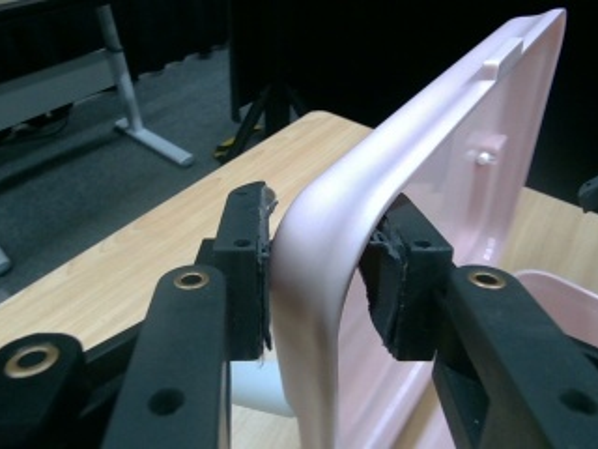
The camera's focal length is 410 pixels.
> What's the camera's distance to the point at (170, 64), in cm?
Close to 231.3 cm.
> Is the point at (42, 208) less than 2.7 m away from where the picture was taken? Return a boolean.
True
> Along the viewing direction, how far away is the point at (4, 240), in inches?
I'd say 51.9 in.
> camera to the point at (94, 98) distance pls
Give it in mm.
2038 mm, roughly.
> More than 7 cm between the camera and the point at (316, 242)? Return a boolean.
True
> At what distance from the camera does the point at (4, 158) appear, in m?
About 1.649 m.
